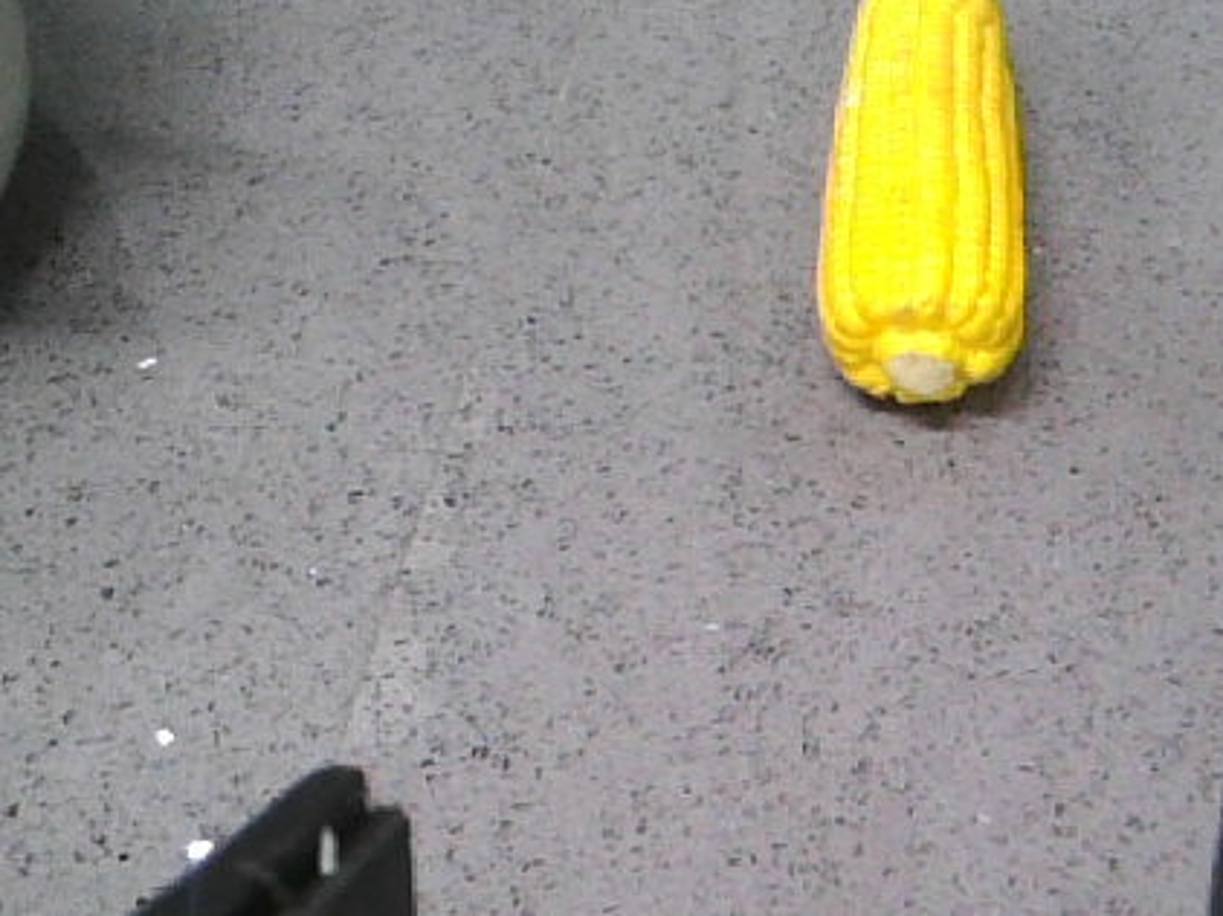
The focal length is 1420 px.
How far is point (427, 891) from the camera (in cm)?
28.2
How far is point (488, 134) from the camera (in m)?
0.422
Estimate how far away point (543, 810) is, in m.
0.293
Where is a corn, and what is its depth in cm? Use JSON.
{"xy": [920, 276], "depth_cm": 33.3}
